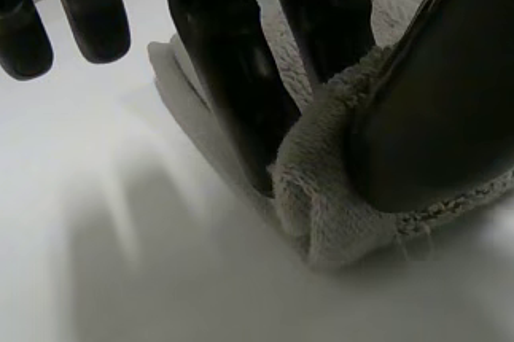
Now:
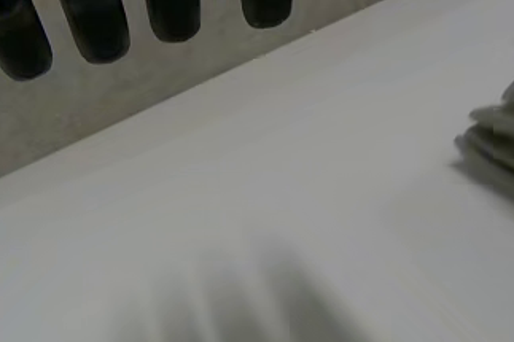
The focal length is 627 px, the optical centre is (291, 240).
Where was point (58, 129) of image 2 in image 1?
out of view
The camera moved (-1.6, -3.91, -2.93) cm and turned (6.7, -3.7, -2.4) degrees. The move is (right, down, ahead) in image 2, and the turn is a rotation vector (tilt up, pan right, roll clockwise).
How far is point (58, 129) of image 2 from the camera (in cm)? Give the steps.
Same point in image 1: out of view, so can't triangulate
Estimated depth ≈ 64.9 cm
